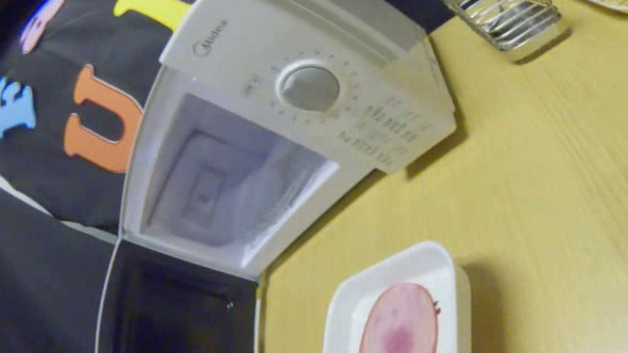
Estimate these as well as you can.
Please report the distance between the lens and the spot at pixel (384, 131). Report lengths in inches.
Answer:
roughly 10.7 inches
What's the as-the-crow-flies distance from the spot at pixel (275, 130) to the spot at pixel (309, 266) (inches)?
Answer:
roughly 7.8 inches
Range to the spot at pixel (555, 148) (inches)?
Answer:
roughly 7.2 inches
Tell me the distance between the camera and the spot at pixel (275, 130). Report lengths in inches.
Answer:
roughly 11.2 inches
Camera-to-spot at pixel (520, 197) range (inches)?
Answer:
roughly 7.4 inches
If you measured from the camera, would the spot at pixel (309, 266) or the spot at pixel (326, 26) be closer?
Answer:
the spot at pixel (326, 26)
What's the depth of the spot at pixel (406, 163) in this frame (inches)?
Answer:
roughly 11.6 inches
Calculate the distance from the spot at pixel (326, 26) to the spot at pixel (406, 163). Report lengths in inches.
Answer:
roughly 6.1 inches
